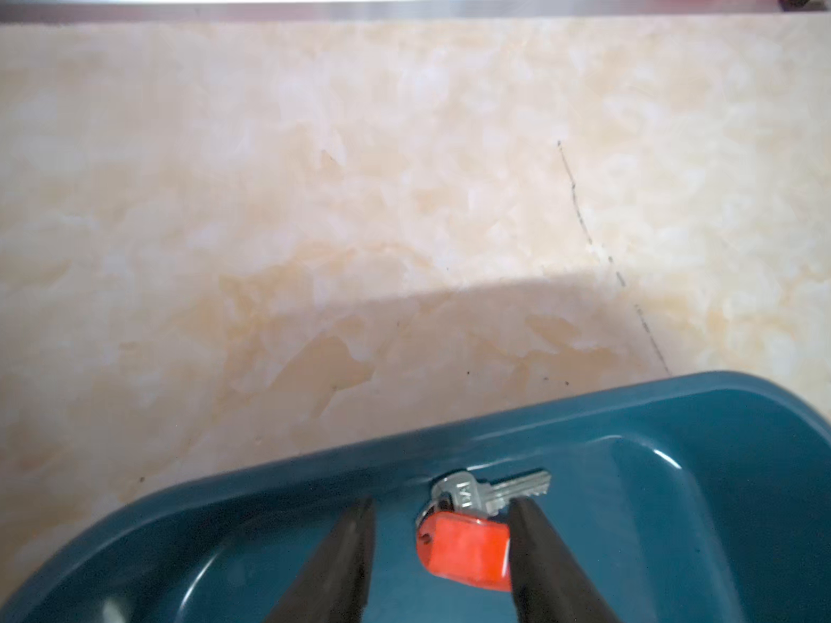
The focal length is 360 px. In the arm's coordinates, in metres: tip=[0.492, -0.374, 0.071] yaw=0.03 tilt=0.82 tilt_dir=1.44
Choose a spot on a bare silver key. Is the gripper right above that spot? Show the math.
Bare silver key: pixel (480, 498)
Spot straight below the gripper: (413, 495)
Offset right in the image ~ 0.028 m
Offset up in the image ~ -0.001 m
Image right, in the arm's axes = (cos(yaw), sin(yaw)) = (cos(0.03), sin(0.03)) = (1.000, 0.030)
Image up, in the arm's axes = (-sin(yaw), cos(yaw)) = (-0.030, 1.000)
Move = offset right * image right + offset up * image up = 0.028 * (1.000, 0.030) + (-0.001) * (-0.030, 1.000) = (0.028, 0.000) m
New position = tip + move = (0.492, -0.374) + (0.028, 0.000) = (0.520, -0.374) m
Distance to move = sqrt(0.028**2 + 0.000**2) = 0.028 m
Lined up (within 0.02 m)? 0.028 >= 0.02, so no
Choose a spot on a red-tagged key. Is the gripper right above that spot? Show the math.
Red-tagged key: pixel (462, 542)
Spot straight below the gripper: (413, 495)
Offset right in the image ~ 0.019 m
Offset up in the image ~ -0.015 m
Image right, in the arm's axes = (cos(yaw), sin(yaw)) = (cos(0.03), sin(0.03)) = (1.000, 0.030)
Image up, in the arm's axes = (-sin(yaw), cos(yaw)) = (-0.030, 1.000)
Move = offset right * image right + offset up * image up = 0.019 * (1.000, 0.030) + (-0.015) * (-0.030, 1.000) = (0.019, -0.014) m
New position = tip + move = (0.492, -0.374) + (0.019, -0.014) = (0.511, -0.388) m
Distance to move = sqrt(0.019**2 + (-0.014)**2) = 0.024 m
Lined up (within 0.02 m)? 0.024 >= 0.02, so no
